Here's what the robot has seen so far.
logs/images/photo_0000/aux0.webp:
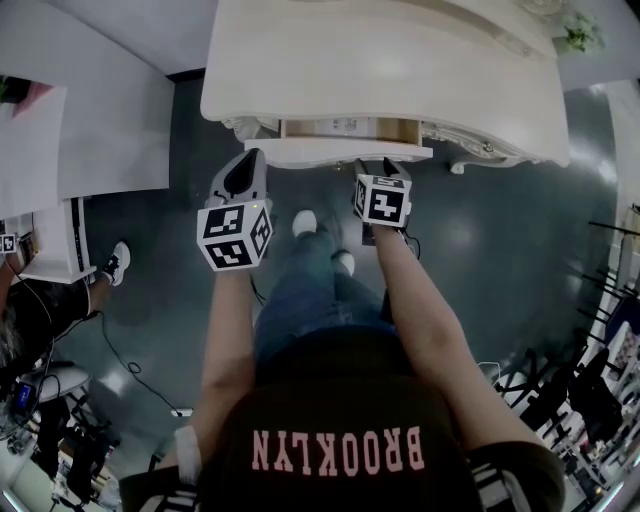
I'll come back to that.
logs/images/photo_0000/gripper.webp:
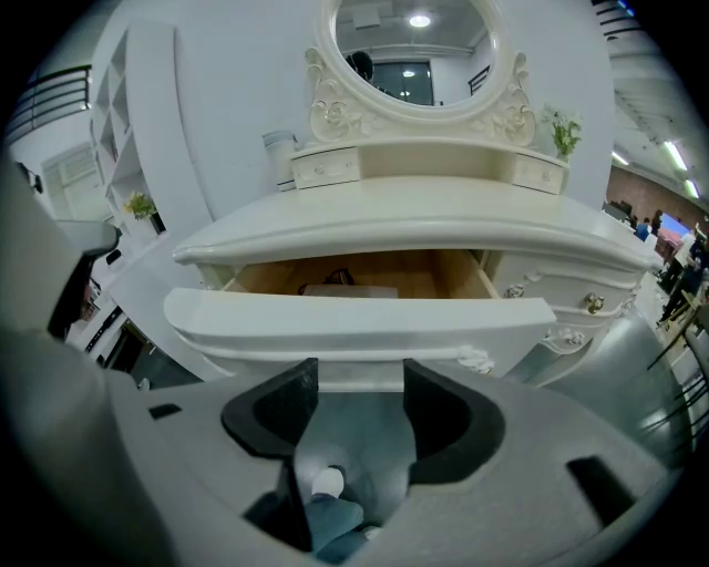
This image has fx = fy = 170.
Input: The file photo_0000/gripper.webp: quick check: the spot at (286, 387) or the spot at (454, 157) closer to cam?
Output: spot at (286, 387)
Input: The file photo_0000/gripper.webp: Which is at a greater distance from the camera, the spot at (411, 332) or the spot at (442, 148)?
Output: spot at (442, 148)
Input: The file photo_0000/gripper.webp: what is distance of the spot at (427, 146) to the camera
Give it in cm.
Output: 30.8
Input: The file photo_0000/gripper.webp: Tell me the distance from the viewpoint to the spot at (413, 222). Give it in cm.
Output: 12.5
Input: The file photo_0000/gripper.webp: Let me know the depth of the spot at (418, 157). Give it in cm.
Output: 35.8
